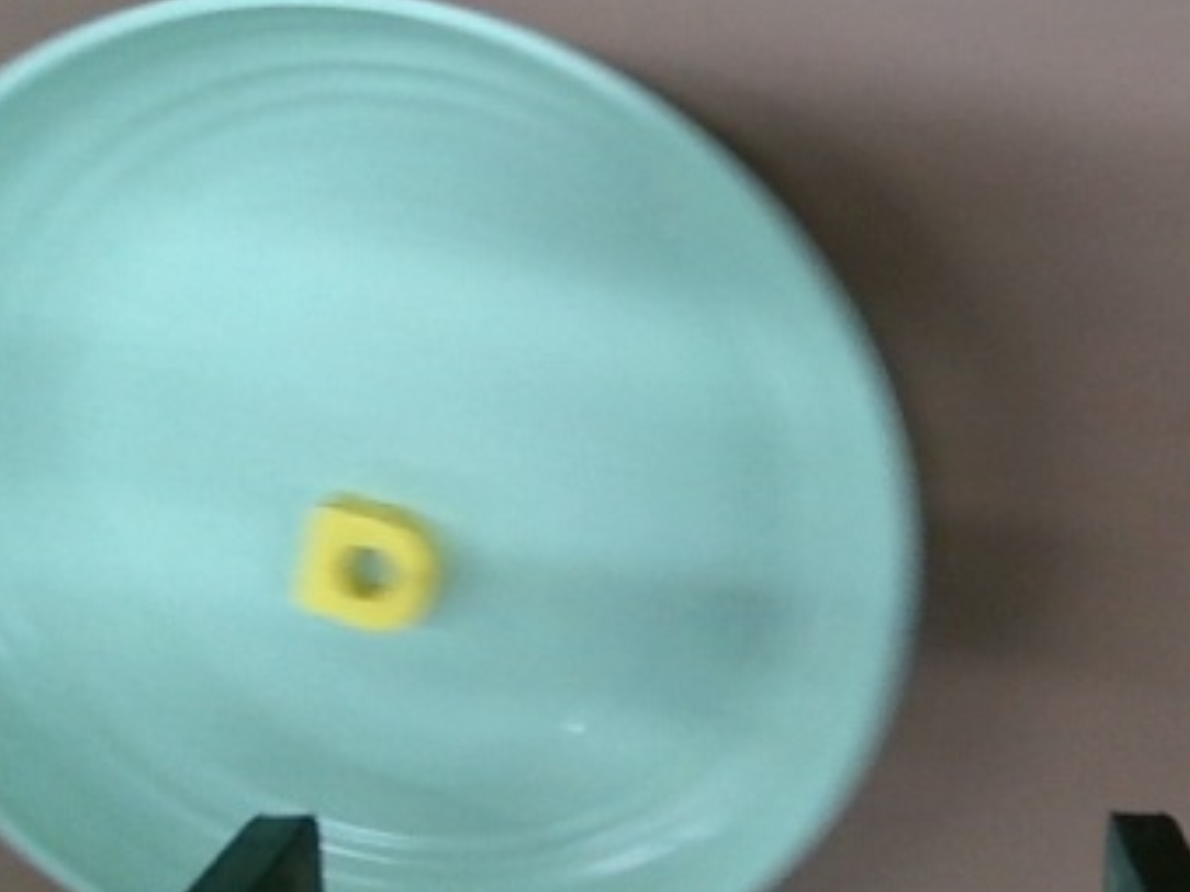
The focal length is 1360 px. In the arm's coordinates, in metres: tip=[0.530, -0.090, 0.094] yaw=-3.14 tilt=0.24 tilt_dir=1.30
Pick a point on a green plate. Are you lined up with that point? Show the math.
Green plate: at (92, 355)
Going straight down, the gripper lands at: (779, 506)
Error right in the image ≈ -0.130 m
Error up in the image ≈ 0.028 m
Image right, in the arm's axes = (cos(yaw), sin(yaw)) = (cos(-3.14), sin(-3.14)) = (-1.000, -0.002)
Image up, in the arm's axes = (-sin(yaw), cos(yaw)) = (0.002, -1.000)
Move = error right · image right + error up · image up = -0.130 · (-1.000, -0.002) + 0.028 · (0.002, -1.000) = (0.130, -0.028) m
Goal = tip + move = (0.530, -0.090) + (0.130, -0.028) = (0.660, -0.118) m
Length of the move = √(0.130² + (-0.028)²) = 0.133 m
Lined up (within 0.02 m)? 0.133 ≥ 0.02, so no
